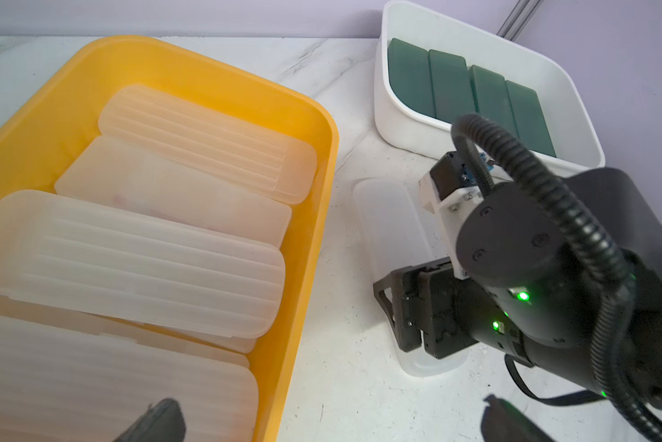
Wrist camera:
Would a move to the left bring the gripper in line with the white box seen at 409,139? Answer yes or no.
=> No.
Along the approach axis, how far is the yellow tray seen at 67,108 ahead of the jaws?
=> The approach-axis offset between the TCP and the yellow tray seen at 67,108 is 22.9 centimetres.
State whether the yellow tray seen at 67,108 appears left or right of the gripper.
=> To grasp the yellow tray seen at 67,108, the jaws have to slide left.
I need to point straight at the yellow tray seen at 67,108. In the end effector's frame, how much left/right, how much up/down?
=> In the gripper's own frame, pointing the fingers straight at the yellow tray seen at 67,108 calls for a shift of 24.1 centimetres left and 6.6 centimetres up.
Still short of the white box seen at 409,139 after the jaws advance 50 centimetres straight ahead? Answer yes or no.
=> No.
